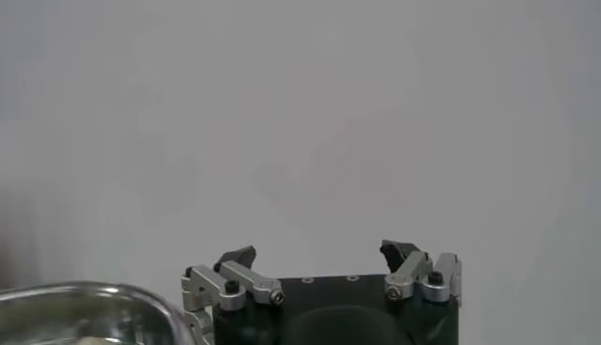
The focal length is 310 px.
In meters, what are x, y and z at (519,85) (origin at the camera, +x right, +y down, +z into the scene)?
(0.254, -0.108, 0.358)

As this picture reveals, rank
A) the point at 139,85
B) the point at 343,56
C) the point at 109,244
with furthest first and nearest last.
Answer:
1. the point at 109,244
2. the point at 139,85
3. the point at 343,56

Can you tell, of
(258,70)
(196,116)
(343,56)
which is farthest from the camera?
(196,116)

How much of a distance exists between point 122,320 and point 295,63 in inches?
16.22

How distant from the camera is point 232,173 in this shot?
51.5cm

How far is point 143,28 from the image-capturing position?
1.999 ft

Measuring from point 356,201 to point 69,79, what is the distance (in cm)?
73.9

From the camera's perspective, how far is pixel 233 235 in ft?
1.732

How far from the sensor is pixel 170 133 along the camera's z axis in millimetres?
579

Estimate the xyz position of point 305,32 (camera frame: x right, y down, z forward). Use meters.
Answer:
(0.004, -0.212, 0.447)

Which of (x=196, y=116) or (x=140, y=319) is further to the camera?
(x=196, y=116)

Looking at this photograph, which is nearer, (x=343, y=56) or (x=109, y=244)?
(x=343, y=56)

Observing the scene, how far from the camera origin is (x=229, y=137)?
1.684ft

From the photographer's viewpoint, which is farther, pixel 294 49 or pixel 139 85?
pixel 139 85

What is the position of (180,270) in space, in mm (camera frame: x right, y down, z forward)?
(-236, 178, 594)

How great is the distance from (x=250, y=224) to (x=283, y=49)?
0.280m

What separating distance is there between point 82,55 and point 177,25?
29.5cm

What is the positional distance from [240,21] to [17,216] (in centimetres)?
85.3

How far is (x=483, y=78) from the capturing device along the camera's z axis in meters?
0.371

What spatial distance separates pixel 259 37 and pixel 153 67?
9.98 inches

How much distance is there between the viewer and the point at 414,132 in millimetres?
402

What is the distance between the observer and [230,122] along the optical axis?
51.1cm

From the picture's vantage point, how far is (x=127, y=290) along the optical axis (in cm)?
38.9
